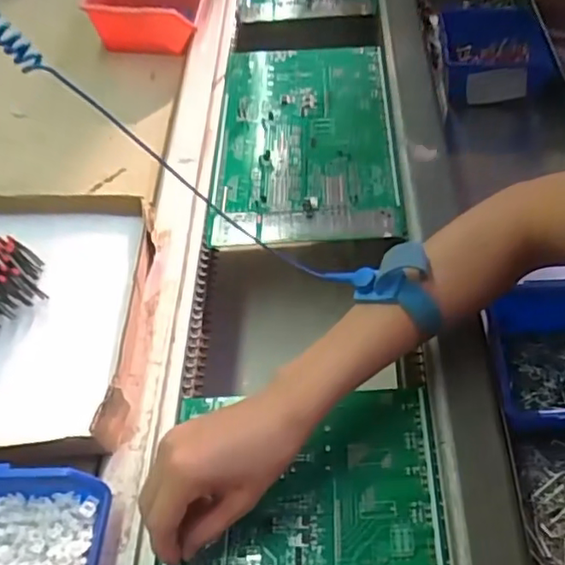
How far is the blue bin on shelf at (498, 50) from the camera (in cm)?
71.6
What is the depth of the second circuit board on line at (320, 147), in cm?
62.8
